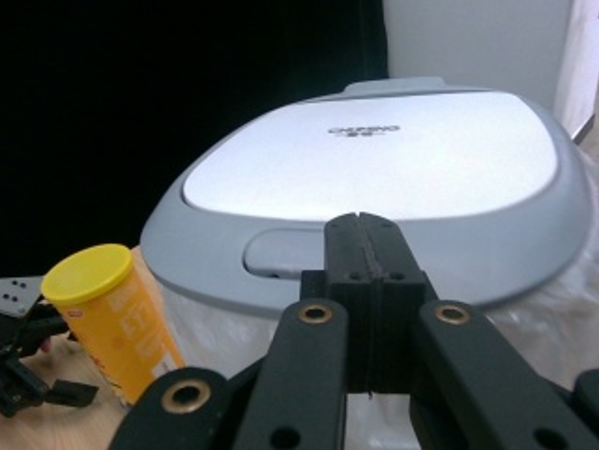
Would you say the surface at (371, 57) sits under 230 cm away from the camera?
Yes.
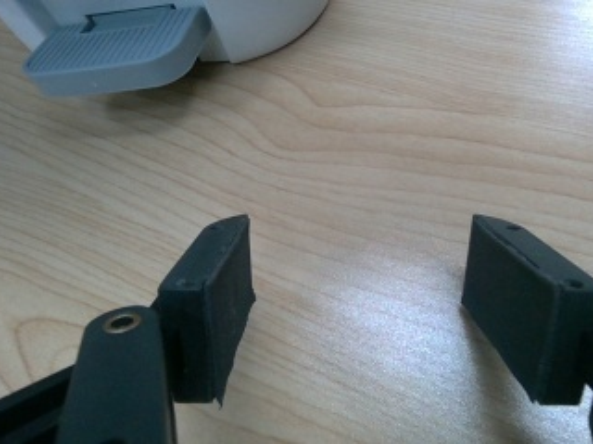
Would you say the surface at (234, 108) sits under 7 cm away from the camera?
No.
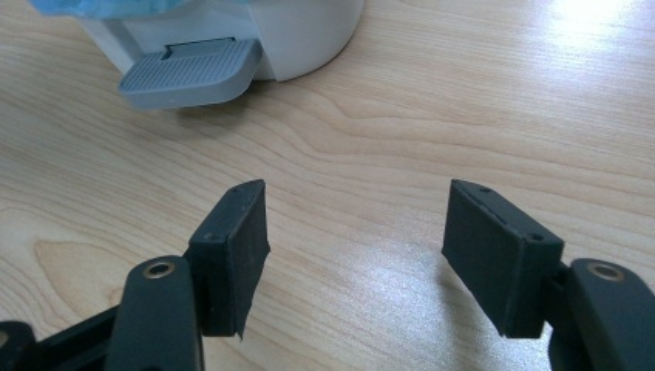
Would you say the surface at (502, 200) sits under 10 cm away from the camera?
Yes.
